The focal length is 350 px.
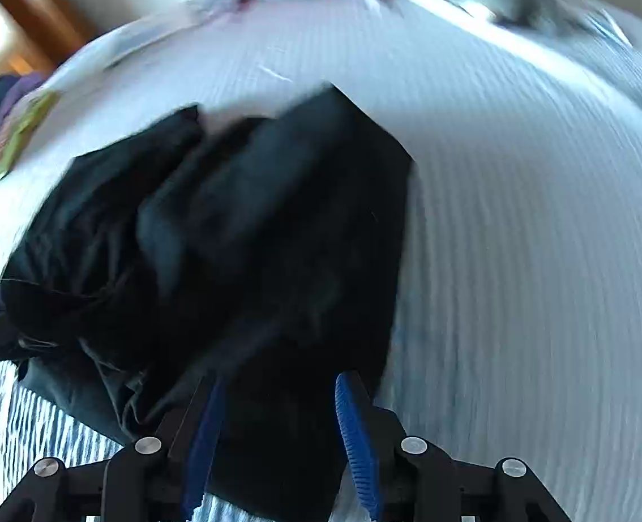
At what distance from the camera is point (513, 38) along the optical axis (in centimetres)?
23.3

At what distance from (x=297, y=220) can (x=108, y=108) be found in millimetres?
327

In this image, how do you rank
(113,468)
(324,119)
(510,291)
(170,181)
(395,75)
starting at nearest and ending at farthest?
(113,468) → (510,291) → (324,119) → (170,181) → (395,75)

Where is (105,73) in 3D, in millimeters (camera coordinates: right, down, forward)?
(-311, -293, 398)

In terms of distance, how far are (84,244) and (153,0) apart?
81.9cm

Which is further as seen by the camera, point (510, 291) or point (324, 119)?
point (324, 119)

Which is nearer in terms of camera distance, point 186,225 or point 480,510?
point 480,510

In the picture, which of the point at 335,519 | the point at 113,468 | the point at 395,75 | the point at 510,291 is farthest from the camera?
the point at 395,75

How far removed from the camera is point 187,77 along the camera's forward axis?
0.306 meters

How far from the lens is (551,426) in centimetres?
11.8

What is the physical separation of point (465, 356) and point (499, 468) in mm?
79

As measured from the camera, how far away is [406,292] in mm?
162

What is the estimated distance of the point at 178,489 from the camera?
5.8 cm

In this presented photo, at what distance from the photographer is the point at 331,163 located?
0.574ft

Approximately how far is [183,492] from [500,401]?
13.0 cm

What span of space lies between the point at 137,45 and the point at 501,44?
0.472 m

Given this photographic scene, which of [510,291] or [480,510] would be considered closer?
[480,510]

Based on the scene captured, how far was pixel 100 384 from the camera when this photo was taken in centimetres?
16.5

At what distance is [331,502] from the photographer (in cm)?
12.4

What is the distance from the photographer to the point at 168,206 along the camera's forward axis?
19.1 cm

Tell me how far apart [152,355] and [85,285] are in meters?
0.077

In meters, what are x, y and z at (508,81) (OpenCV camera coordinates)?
(0.146, -0.138, 0.214)

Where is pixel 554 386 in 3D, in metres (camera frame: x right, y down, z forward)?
(0.109, 0.053, 0.126)
